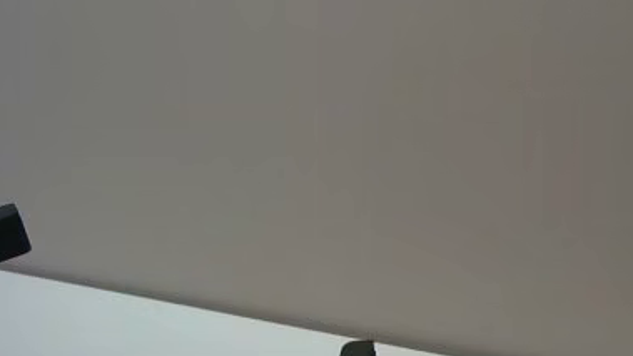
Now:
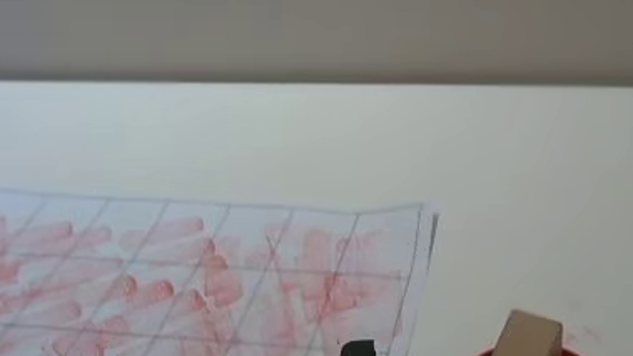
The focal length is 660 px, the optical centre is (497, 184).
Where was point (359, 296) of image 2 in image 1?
out of view
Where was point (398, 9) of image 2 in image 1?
[574, 315]
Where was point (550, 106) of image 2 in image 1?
out of view
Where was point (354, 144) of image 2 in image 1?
out of view
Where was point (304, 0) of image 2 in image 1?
[496, 295]
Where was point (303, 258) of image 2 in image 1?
out of view
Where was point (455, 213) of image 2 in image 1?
out of view
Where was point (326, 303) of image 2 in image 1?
out of view
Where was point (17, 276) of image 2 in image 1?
out of view
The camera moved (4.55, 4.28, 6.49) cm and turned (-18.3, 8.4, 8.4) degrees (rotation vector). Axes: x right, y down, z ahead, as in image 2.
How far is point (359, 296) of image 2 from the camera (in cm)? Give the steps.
In image 1: out of view, so can't triangulate
Depth by eye ≈ 29.1 cm
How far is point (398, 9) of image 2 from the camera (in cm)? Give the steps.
In image 1: (574, 315)
Lens distortion: small
With the camera's turn undone = (574, 315) rotated by (18.3, -8.4, -8.4) degrees = (479, 97)
Parallax in y = 97 - 9 = 88 px
Pixels from centre = 97 - 184 = -87 px
Depth = (focal length * move down - pixels from centre * move ahead) / parallax = (660 * 4.28 - (-87) * 6.49) / 88 = (2824.8 - (-564.63)) / 88 = 3389.43 / 88 = 38.5 cm
